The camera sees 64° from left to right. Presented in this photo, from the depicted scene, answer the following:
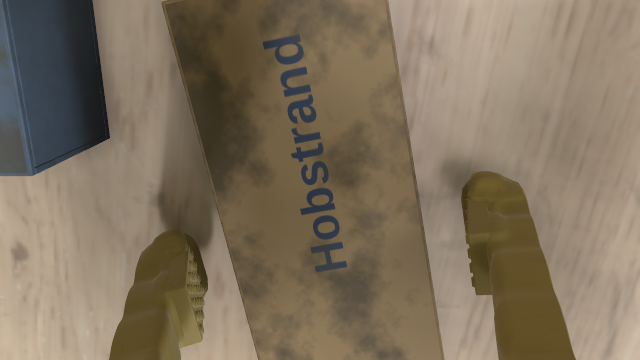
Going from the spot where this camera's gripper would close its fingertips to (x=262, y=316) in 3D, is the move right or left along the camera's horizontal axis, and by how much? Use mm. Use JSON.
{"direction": "left", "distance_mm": 22}

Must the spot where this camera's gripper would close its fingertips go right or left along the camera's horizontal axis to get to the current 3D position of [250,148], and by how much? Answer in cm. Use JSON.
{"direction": "left", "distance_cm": 2.4}

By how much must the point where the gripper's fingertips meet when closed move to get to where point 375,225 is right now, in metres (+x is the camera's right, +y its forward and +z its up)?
(0.013, -0.018, 0.005)

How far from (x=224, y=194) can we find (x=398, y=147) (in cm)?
5.3

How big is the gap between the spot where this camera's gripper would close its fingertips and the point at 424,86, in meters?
0.060

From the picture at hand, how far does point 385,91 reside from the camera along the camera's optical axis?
14.4 centimetres

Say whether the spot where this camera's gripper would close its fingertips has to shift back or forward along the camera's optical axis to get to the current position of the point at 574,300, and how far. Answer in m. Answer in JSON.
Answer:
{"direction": "forward", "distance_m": 0.026}

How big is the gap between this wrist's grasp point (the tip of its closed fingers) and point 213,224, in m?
0.049

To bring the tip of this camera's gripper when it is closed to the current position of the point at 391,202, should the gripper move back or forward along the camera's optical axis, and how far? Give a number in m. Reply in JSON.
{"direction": "back", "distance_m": 0.020}

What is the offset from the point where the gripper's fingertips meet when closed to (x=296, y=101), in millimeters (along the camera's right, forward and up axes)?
(-10, -27, 41)

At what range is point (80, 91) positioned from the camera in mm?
164

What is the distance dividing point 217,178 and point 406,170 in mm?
55

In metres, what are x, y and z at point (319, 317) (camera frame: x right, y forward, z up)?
(0.000, 0.164, -0.044)

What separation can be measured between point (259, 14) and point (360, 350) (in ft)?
0.354

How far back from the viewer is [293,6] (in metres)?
0.138

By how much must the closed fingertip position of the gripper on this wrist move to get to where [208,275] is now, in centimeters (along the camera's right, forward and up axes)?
(-4.7, 2.8, -1.9)

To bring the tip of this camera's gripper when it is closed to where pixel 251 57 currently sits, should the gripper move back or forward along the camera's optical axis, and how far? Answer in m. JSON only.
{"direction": "back", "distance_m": 0.030}

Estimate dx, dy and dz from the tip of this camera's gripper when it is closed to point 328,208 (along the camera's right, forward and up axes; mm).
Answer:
(-1, -19, 10)

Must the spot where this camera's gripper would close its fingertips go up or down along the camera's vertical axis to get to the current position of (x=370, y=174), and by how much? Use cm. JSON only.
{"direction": "up", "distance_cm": 2.0}

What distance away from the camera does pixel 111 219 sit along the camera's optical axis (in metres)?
0.195
